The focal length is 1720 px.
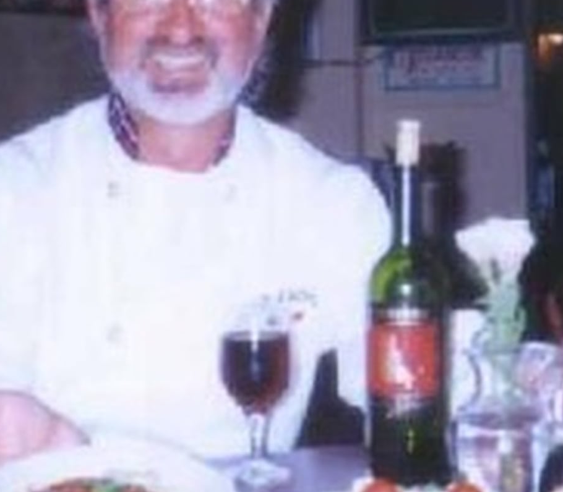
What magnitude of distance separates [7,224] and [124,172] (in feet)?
0.63

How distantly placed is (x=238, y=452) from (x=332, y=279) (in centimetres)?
37

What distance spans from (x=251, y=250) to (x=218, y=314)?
12 centimetres

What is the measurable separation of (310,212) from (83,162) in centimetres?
35

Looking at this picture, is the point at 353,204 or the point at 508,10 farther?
the point at 508,10

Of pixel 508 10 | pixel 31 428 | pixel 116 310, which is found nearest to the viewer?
pixel 31 428

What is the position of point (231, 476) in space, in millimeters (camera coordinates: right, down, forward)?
(-56, 261, 1961)

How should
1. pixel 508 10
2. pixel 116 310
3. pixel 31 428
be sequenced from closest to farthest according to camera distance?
pixel 31 428, pixel 116 310, pixel 508 10

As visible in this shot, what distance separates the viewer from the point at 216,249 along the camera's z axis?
250 cm

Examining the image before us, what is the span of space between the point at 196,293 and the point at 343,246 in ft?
0.87

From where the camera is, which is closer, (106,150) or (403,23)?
(106,150)

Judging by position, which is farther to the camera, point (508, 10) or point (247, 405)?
point (508, 10)

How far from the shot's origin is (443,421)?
196cm

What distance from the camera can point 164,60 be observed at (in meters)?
2.47

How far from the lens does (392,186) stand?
2.05 metres

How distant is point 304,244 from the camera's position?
2.60 meters

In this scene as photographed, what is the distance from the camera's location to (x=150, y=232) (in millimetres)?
2494

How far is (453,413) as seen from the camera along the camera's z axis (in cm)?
202

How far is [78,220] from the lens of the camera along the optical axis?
2.50m

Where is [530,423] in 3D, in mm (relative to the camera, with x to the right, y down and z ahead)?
(250, 178, 1727)

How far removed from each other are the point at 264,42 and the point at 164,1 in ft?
0.66

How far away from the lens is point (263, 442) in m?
2.11

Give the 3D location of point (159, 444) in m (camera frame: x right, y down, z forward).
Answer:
(-0.13, 0.22, 1.90)
